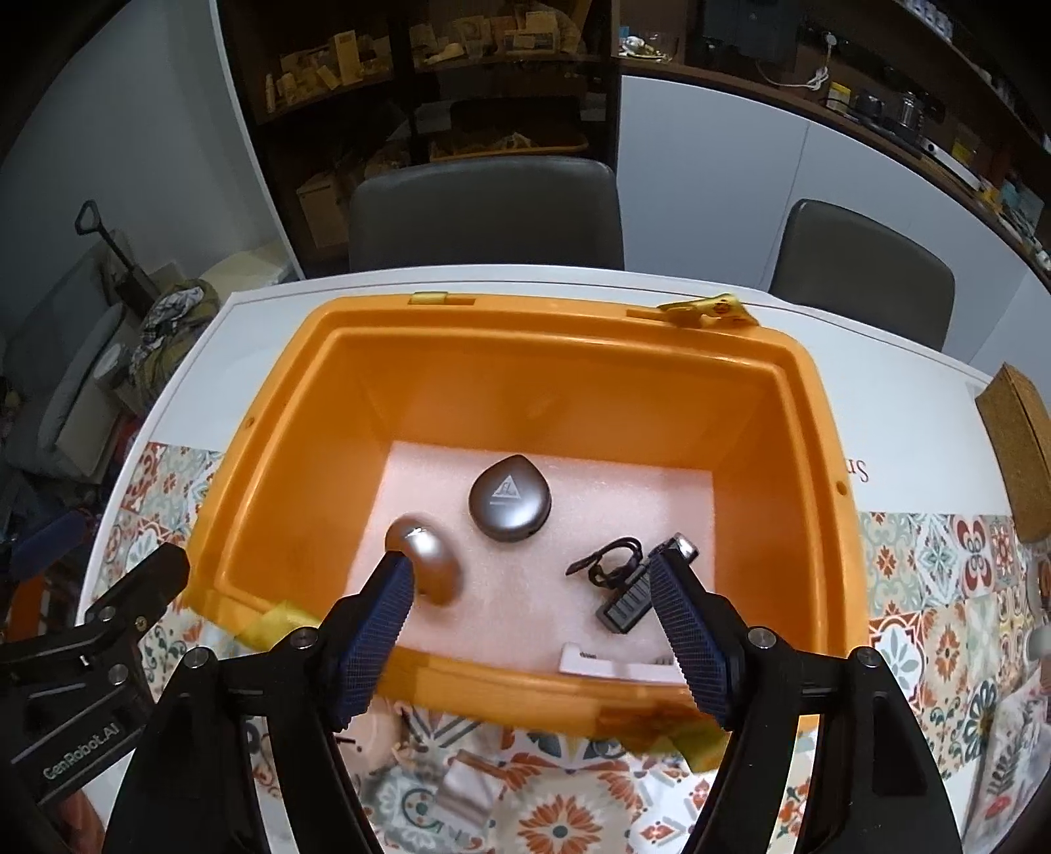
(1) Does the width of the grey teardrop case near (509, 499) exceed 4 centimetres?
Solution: Yes
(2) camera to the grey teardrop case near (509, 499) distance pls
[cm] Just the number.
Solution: 26
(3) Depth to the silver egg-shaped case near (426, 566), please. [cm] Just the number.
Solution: 20
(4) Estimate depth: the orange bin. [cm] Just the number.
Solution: 16
